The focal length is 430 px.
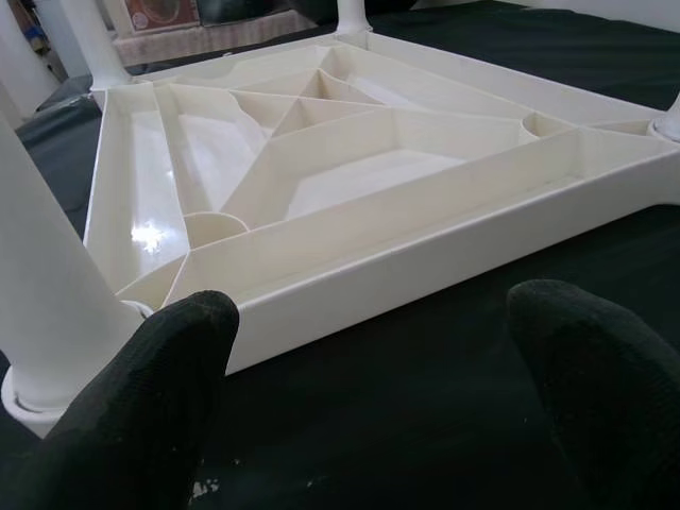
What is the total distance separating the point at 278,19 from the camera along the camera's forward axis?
103.9cm

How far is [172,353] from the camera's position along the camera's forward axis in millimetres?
72

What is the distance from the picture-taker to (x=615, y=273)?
205mm

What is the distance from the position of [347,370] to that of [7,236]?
0.122 m

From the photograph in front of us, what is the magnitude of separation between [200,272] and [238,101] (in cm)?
26.1

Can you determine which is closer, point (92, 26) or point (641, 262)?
point (641, 262)

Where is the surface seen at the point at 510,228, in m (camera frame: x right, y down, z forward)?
(0.074, -0.012, 0.199)

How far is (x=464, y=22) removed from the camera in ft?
2.277

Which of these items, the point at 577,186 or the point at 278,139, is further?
the point at 278,139

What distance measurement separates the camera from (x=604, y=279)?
0.203 metres

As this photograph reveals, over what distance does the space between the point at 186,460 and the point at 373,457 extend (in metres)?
0.092

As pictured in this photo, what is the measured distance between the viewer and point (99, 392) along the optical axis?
0.062 metres

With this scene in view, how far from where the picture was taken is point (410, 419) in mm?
160

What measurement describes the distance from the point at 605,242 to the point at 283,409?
178mm

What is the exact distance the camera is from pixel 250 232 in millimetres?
201

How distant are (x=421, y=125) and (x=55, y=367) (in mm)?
271

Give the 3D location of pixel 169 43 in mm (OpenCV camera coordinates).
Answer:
(-422, -497, 1020)

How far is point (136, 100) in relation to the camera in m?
0.494

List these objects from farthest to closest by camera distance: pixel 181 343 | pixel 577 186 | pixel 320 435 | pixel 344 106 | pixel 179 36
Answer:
pixel 179 36 > pixel 344 106 > pixel 577 186 > pixel 320 435 > pixel 181 343

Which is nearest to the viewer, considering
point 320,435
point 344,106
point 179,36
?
point 320,435

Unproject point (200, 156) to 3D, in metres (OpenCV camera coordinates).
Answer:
(-0.126, -0.083, 0.370)

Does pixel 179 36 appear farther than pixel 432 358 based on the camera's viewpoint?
Yes

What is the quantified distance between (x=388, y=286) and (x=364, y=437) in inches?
2.45
